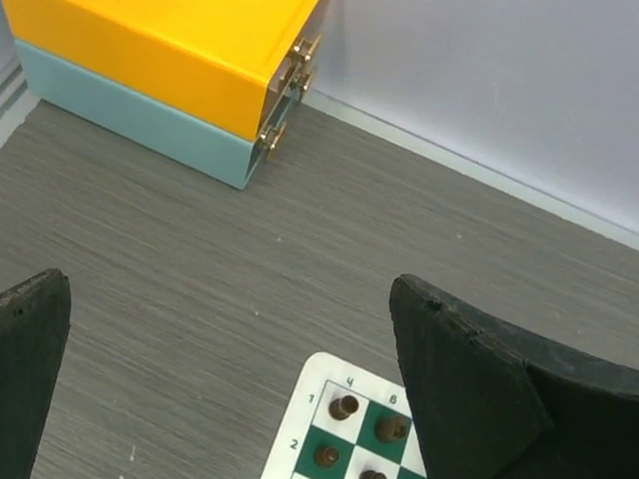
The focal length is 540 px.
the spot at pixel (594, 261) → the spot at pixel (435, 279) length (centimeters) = 16.4
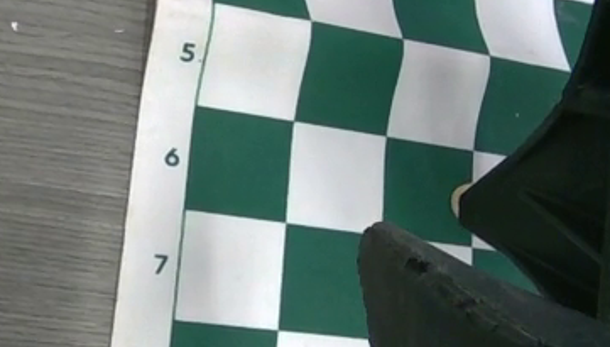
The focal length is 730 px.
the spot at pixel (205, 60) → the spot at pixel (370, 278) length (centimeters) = 13.2
